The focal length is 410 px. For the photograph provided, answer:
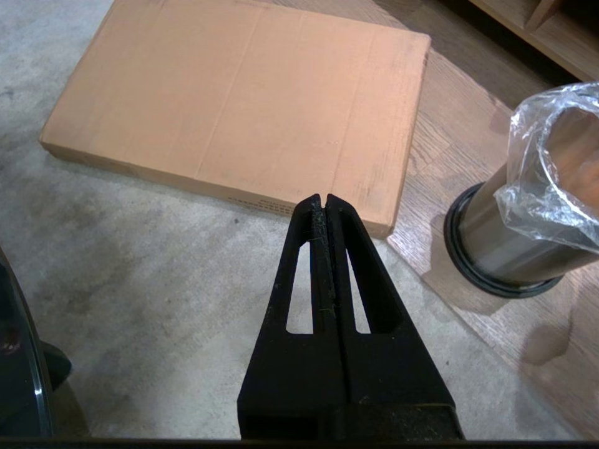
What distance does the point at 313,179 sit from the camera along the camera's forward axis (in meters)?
0.76

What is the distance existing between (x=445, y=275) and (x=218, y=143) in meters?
0.50

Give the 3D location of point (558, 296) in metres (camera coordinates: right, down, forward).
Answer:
(0.477, 0.134, 0.763)

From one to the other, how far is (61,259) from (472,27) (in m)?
1.07

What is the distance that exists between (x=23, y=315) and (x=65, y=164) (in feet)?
2.16

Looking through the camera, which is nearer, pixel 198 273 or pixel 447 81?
pixel 198 273

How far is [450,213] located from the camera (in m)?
0.81

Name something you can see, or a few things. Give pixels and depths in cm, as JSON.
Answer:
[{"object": "trash bin", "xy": [513, 249], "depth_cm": 63.8}]

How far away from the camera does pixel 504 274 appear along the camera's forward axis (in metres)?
0.72

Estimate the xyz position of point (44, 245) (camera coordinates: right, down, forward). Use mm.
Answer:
(-511, 43, 797)

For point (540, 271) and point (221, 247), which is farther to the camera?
point (221, 247)

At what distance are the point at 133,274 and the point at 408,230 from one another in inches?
21.31

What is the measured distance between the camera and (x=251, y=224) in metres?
0.81

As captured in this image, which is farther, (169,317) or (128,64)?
(128,64)

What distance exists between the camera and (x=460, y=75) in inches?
37.60

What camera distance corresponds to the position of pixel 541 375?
710 mm

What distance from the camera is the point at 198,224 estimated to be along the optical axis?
2.658ft

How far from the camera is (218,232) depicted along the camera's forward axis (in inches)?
31.61
